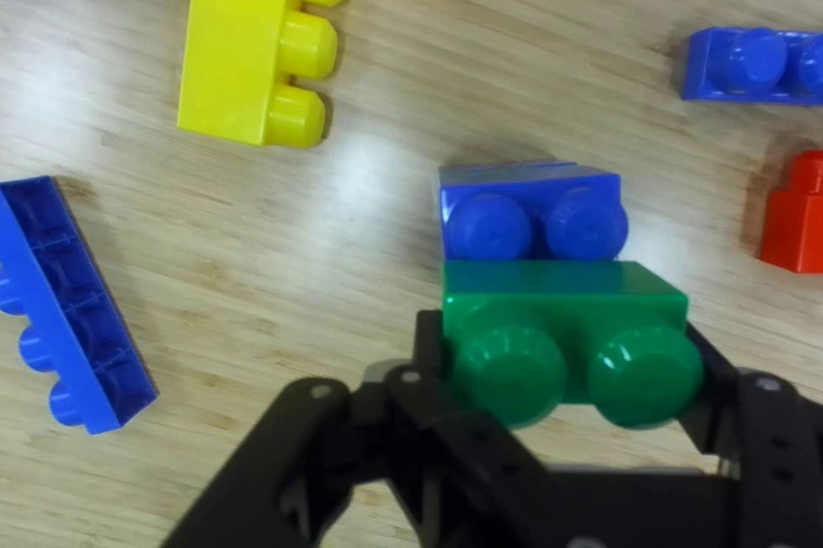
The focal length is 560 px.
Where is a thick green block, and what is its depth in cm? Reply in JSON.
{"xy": [565, 329], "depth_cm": 14.2}
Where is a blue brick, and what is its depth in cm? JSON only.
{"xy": [535, 210], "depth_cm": 18.5}
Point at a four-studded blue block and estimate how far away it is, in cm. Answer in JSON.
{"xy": [47, 286], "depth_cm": 25.8}
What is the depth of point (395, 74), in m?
0.27
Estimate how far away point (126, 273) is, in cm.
29.2
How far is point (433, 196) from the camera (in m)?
0.29
